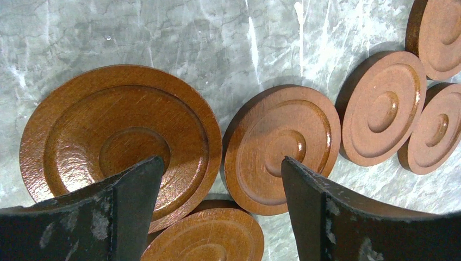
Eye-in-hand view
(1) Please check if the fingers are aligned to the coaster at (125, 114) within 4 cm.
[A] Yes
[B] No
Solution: B
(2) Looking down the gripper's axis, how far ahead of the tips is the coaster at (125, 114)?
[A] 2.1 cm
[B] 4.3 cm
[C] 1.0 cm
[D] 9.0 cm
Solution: C
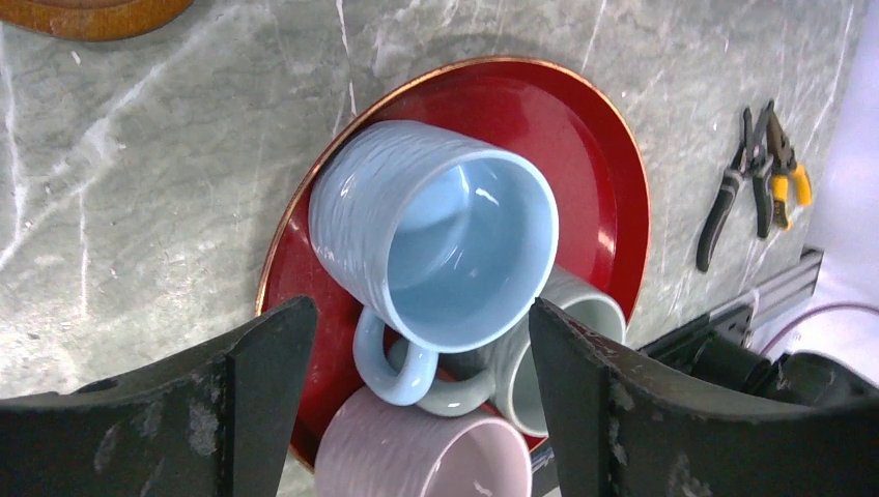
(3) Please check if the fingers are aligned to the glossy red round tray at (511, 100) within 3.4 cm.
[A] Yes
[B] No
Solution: B
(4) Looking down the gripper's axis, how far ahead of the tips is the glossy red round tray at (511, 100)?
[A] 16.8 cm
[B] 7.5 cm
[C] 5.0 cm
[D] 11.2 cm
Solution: A
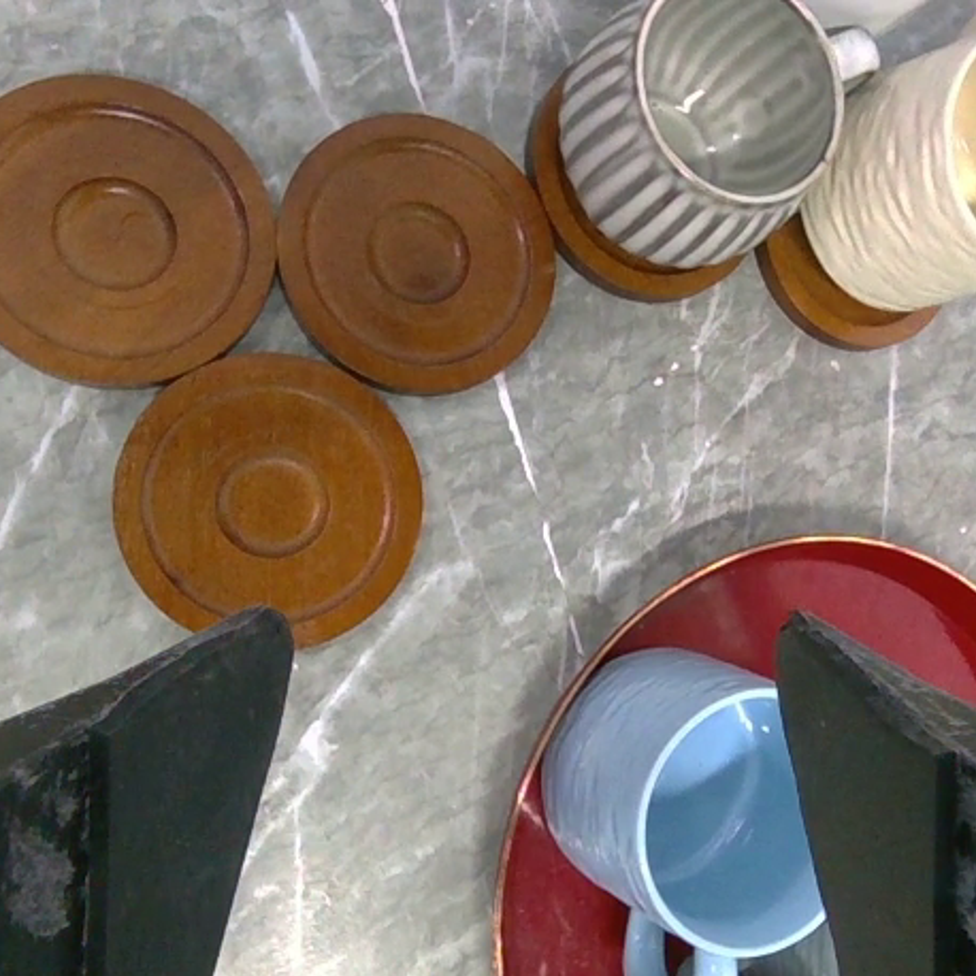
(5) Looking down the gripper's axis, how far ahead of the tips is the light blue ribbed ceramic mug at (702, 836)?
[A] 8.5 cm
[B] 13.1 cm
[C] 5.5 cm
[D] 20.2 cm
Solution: C
